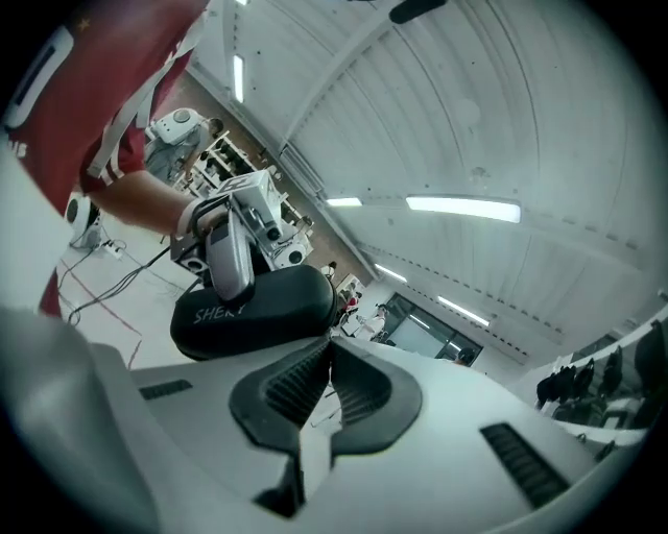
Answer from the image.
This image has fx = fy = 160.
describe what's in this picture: A fisheye wrist view shows a gripper's black ribbed jaws, with a person in a red shirt holding a handheld device by a dark case-like object in a workshop with a white ceiling and strip lights.
quick q: the spot at pixel (x=289, y=252) farther from cam than the spot located at (x=267, y=308)? Yes
checking depth order, the spot at pixel (x=319, y=130) or the spot at pixel (x=371, y=149) nearer the camera? The spot at pixel (x=371, y=149)
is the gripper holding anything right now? No, nothing between the jaws
How far is the spot at pixel (x=231, y=353) to the spot at pixel (x=380, y=181)? Round it. Around 2.8 m
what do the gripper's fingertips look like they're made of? They look like black rubber or soft plastic with ridges.
Would the spot at pixel (x=231, y=353) be farther from the viewpoint than the spot at pixel (x=348, y=154)? No
